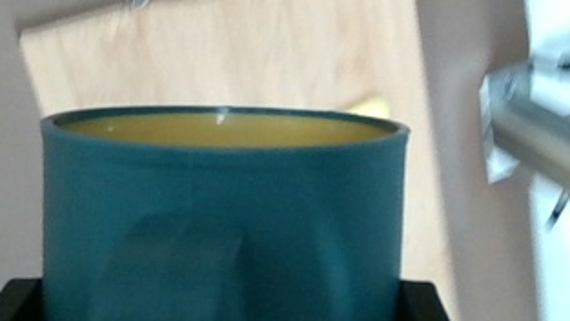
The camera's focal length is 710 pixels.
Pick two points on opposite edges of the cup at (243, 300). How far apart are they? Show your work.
Actual size ≈ 6.8 cm
Opposite edges: (44, 300), (397, 300)
Apparent size = 397 − 44 = 353 px
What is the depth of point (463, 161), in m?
0.515
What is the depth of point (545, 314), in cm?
59.6
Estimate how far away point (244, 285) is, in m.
0.115
